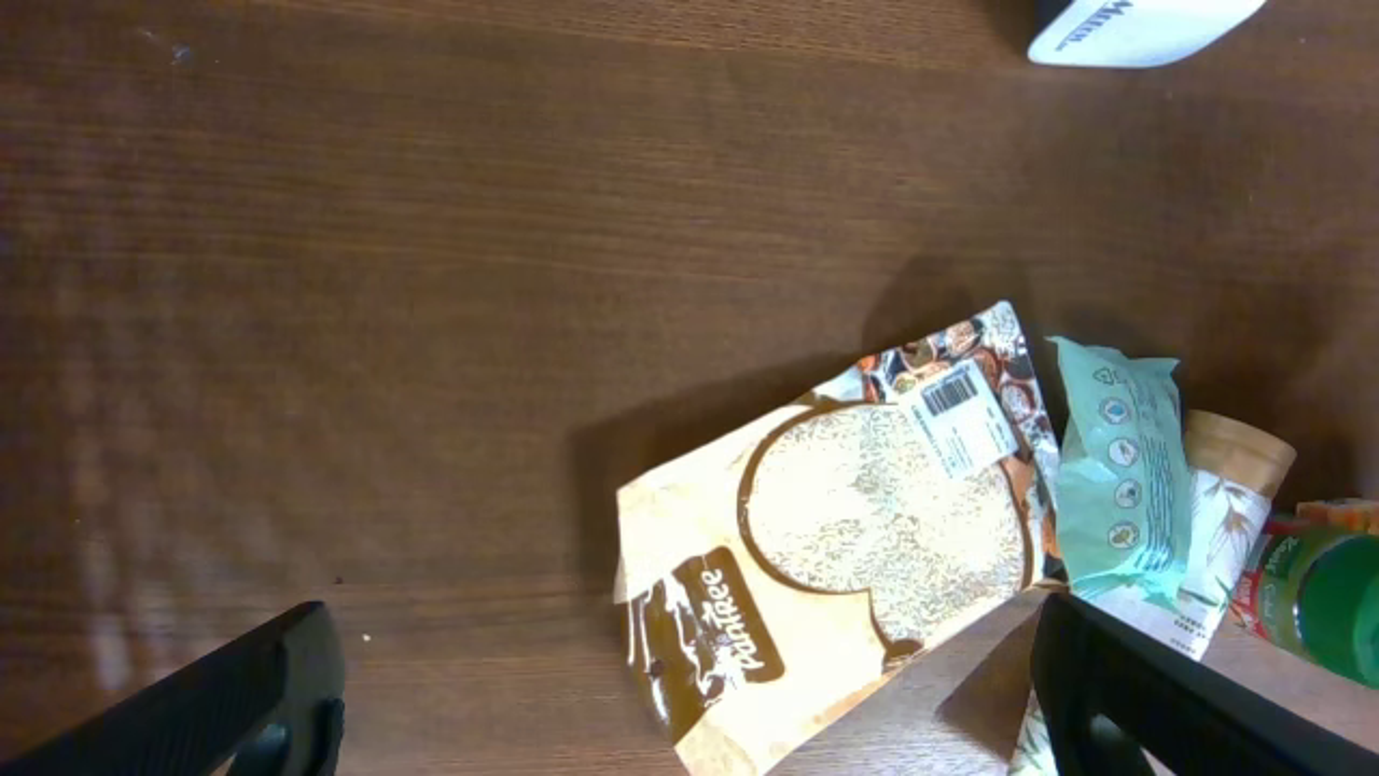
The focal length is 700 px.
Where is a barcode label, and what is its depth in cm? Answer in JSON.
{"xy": [955, 410], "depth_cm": 33.2}
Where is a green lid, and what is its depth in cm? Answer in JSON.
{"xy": [1339, 604], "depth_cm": 30.1}
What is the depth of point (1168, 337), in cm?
36.6
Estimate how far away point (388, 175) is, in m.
0.304
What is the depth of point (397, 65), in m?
0.302
